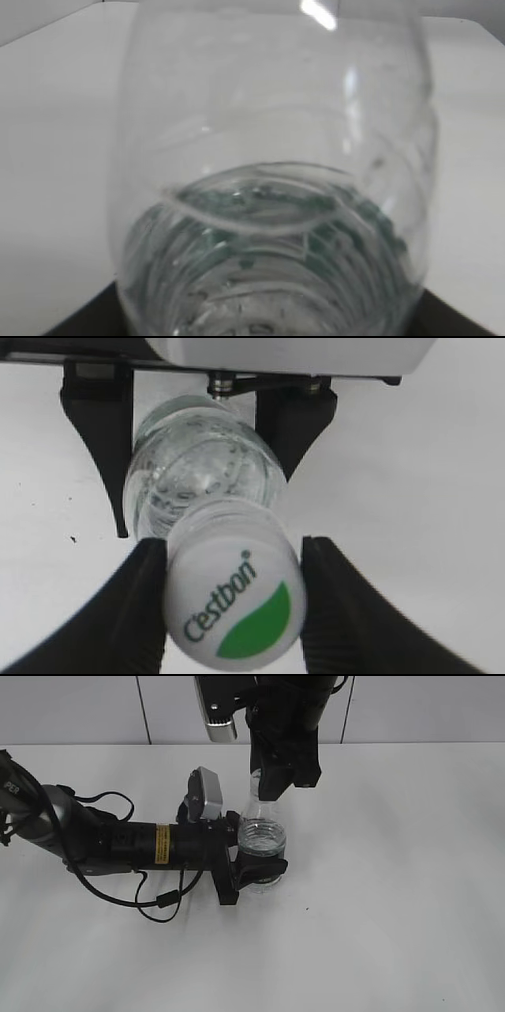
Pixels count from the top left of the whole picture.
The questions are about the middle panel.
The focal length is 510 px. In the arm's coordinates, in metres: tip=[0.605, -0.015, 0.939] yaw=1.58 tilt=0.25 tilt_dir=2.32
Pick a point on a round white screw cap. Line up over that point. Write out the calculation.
Round white screw cap: pixel (232, 600)
Spot straight below the gripper: (236, 579)
Gap right in the picture ≈ -0.004 m
Gap up in the picture ≈ 0.003 m
Picture right, in the arm's axes = (cos(yaw), sin(yaw)) = (cos(1.58), sin(1.58)) = (-0.009, 1.000)
Picture up, in the arm's axes = (-sin(yaw), cos(yaw)) = (-1.000, -0.009)
Move = gap right × picture right + gap up × picture up = -0.004 × (-0.009, 1.000) + 0.003 × (-1.000, -0.009) = (-0.003, -0.004) m
Target = tip + move = (0.605, -0.015) + (-0.003, -0.004) = (0.602, -0.019) m
Length of the move = √((-0.003)² + (-0.004)²) = 0.005 m
Lined up to begin with (within 0.02 m)? 0.005 < 0.02, so yes
